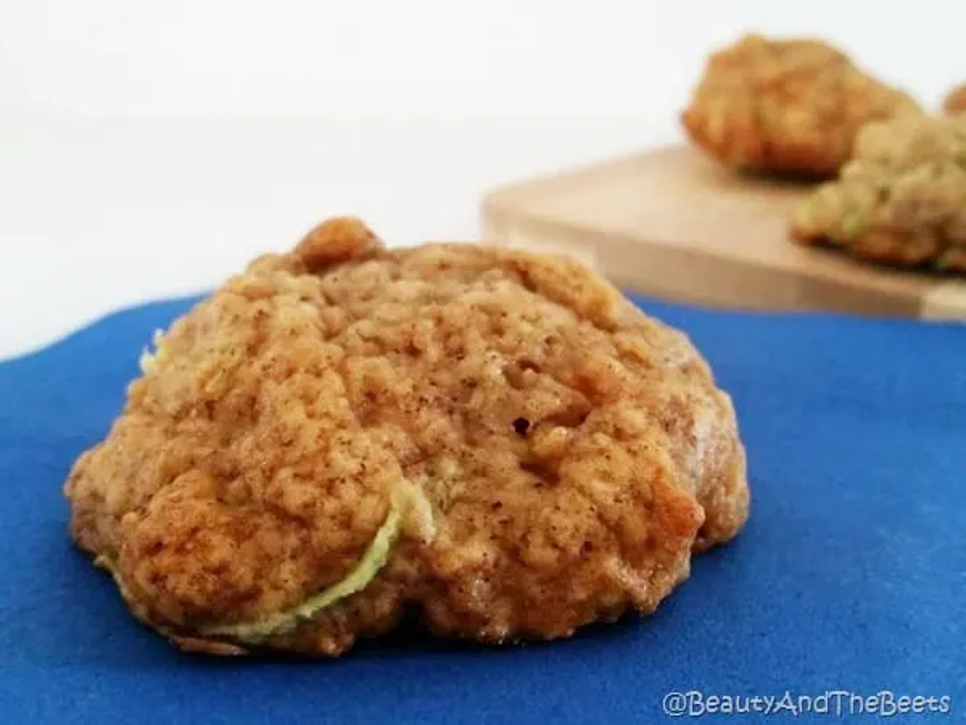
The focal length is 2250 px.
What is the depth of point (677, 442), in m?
0.350
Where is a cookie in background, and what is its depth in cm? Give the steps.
Location: (786, 107)
Edge pixels: (683, 111), (916, 103)
Size in pixels = sqrt((916 - 683)^2 + (111 - 103)^2) = 233 px
Actual size ≈ 6.0 cm
Distance from the camera = focal length * actual size / size in pixels = 2250 * 6.0 / 233 = 57.9 cm
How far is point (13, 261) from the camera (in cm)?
56.3
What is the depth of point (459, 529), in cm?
33.7
